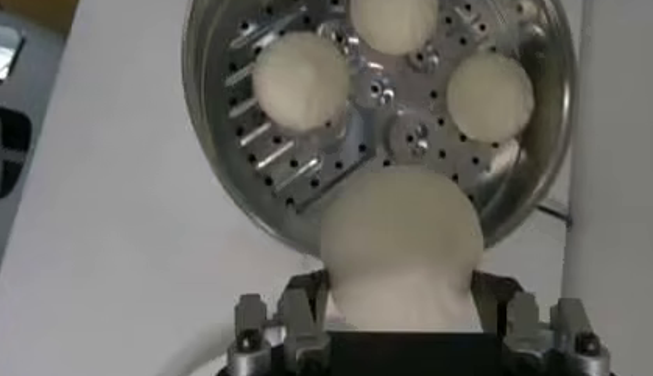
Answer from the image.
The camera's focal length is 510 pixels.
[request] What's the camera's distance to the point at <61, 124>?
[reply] ~54.5 centimeters
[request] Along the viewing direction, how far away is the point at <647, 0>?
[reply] ~55.0 centimeters
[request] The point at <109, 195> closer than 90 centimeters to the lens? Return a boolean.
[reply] True
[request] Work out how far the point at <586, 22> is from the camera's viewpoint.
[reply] ~64.3 centimeters
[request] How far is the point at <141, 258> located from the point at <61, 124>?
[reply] ~16.0 centimeters
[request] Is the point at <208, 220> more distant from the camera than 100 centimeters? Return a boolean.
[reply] False
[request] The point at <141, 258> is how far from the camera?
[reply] ~53.9 centimeters
